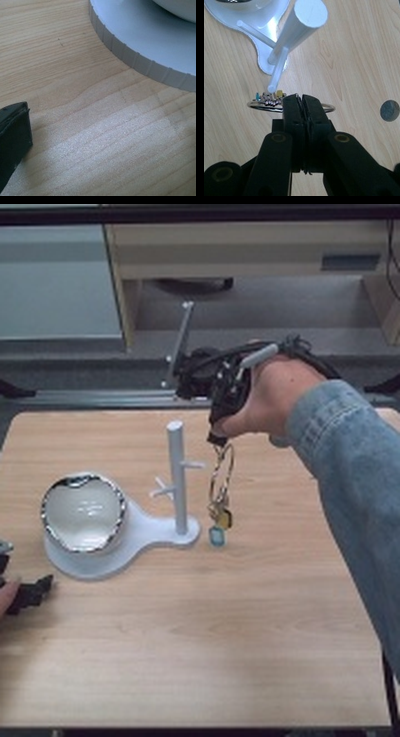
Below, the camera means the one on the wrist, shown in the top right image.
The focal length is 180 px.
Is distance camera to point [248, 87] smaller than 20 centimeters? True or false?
False
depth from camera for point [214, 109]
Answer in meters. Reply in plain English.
From the lens, point [214, 109] is about 0.327 meters away.
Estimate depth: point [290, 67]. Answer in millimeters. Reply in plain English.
The depth of point [290, 67] is 358 millimeters.
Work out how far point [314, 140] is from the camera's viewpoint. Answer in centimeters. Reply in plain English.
The estimated depth of point [314, 140] from the camera is 8.0 centimeters.
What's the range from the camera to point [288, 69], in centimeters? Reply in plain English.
The distance between the lens and point [288, 69] is 35.7 centimeters.
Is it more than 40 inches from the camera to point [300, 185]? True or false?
False
